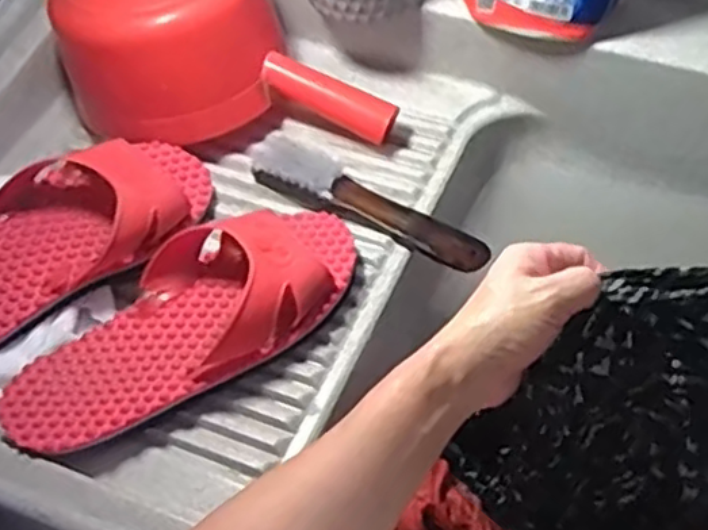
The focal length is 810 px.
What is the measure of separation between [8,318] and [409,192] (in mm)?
308

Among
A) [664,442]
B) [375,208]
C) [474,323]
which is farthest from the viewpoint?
[375,208]

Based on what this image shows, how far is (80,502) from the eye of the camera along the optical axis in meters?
0.498

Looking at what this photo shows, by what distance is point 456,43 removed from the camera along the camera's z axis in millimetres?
690

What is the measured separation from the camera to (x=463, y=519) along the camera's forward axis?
565 millimetres

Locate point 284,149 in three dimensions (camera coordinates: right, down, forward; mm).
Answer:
(-53, -91, 661)

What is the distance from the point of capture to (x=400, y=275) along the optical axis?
62.0 centimetres

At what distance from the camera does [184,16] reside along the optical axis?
635 millimetres

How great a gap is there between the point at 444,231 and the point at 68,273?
27.3 cm

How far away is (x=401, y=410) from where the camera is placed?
436mm

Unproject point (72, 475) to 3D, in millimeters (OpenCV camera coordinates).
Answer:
(-177, 133, 518)

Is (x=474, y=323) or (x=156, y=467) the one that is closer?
(x=474, y=323)

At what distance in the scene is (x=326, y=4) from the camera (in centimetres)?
67.5

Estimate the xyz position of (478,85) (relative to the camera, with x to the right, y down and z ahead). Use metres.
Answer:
(0.110, -0.156, 0.722)

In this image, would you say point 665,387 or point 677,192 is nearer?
point 665,387

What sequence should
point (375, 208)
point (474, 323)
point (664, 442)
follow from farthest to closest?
point (375, 208) > point (664, 442) > point (474, 323)

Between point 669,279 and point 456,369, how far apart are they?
13.9cm

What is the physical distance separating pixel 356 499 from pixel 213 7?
406mm

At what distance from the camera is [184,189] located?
2.077ft

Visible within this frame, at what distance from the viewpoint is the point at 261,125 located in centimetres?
69.6

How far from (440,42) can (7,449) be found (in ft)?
1.487

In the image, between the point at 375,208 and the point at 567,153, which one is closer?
the point at 375,208

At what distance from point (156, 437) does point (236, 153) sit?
10.29 inches
